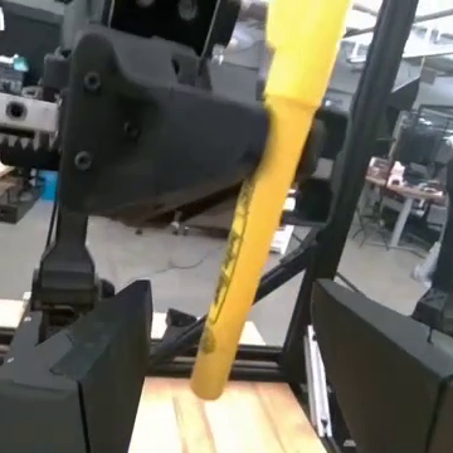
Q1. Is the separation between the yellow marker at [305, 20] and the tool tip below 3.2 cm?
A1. no

